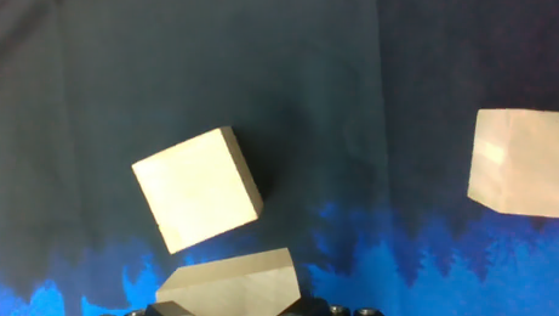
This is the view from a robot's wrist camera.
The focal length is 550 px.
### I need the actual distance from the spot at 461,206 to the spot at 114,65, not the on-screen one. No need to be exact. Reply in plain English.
From the spot at 461,206 to the spot at 114,65 it is 10 inches.

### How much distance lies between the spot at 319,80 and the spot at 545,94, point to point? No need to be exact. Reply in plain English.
Measured in 3D, the distance from the spot at 319,80 to the spot at 545,94 is 6 inches.

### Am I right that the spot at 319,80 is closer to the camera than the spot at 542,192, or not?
No

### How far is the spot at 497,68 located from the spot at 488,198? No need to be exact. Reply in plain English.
As the crow flies, the spot at 497,68 to the spot at 488,198 is 4 inches.

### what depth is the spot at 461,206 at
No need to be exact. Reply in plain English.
The z-distance from the camera to the spot at 461,206 is 15 inches.

